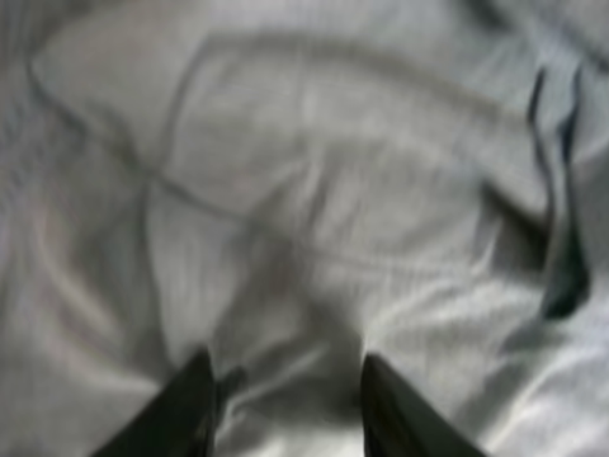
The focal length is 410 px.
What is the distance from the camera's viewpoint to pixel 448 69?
100mm

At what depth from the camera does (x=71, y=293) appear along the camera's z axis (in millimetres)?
88

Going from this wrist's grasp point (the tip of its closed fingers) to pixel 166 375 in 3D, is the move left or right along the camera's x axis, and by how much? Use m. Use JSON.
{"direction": "left", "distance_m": 0.029}

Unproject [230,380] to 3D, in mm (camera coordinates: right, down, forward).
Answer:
(-18, 37, 100)

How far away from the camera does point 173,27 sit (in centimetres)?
8.4

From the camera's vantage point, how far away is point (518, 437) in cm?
12.7

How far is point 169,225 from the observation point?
91mm

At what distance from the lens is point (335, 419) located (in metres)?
0.108

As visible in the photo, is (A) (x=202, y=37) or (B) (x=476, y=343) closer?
(A) (x=202, y=37)

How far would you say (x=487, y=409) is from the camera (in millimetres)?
123

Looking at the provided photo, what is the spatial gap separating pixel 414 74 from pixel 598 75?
53 millimetres

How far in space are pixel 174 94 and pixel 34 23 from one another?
2.9cm

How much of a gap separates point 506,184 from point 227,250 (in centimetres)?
7.5

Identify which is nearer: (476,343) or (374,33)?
(374,33)

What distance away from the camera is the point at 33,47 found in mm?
78

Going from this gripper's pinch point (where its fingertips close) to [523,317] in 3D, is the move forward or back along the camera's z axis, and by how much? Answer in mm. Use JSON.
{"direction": "forward", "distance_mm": 24}

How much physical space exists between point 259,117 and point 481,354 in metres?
0.090

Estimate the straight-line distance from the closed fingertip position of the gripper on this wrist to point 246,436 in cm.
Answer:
2.3

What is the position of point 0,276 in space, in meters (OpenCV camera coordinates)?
(-0.064, 0.010, 0.084)

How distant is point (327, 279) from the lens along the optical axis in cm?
10.3

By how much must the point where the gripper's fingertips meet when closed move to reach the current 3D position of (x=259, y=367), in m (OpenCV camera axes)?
(-0.007, 0.000, 0.006)

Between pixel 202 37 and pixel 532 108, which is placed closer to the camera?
pixel 202 37

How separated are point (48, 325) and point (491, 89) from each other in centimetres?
11.8

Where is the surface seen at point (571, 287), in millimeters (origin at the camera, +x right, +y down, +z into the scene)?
(77, 17, 121)
